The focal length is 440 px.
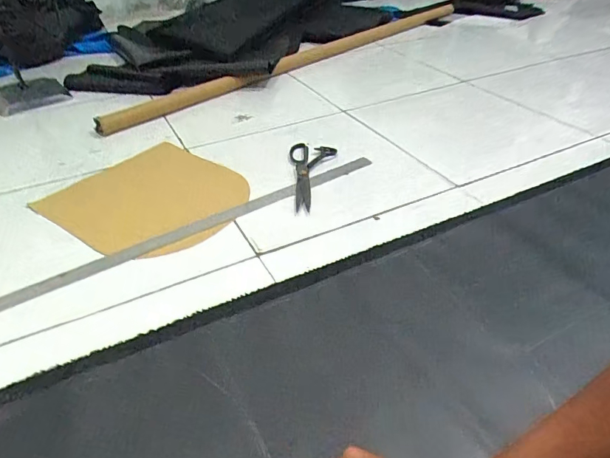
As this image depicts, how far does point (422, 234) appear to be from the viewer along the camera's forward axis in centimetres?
69.4

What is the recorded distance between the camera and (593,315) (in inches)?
22.24

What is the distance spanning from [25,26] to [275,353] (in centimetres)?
103.1

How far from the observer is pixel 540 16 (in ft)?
6.45

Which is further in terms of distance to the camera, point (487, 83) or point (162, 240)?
point (487, 83)

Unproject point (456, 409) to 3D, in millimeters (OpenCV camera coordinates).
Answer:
(164, 195, 474)

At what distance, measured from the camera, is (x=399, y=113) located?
3.959ft

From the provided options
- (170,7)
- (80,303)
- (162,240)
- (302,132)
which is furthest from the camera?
(170,7)

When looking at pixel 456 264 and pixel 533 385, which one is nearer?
pixel 533 385

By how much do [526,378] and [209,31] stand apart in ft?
7.15

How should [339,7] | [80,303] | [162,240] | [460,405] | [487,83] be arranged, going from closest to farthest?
[460,405], [80,303], [162,240], [487,83], [339,7]

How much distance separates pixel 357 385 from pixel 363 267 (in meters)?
0.18

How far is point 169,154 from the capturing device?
0.87 meters

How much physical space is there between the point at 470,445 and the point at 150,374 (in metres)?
0.35

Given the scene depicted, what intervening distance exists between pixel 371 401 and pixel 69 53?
4.625 ft

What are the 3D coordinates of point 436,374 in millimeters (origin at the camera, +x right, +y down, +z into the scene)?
(153, 169, 512)

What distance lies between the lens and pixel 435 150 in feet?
4.61

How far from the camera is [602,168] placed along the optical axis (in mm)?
833

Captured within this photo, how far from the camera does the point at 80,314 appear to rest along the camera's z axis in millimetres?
585

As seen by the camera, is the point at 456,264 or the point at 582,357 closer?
the point at 582,357

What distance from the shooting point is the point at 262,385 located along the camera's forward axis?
0.49 meters

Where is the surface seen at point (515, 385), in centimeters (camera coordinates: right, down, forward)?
(23.6, 17.6, 49.4)
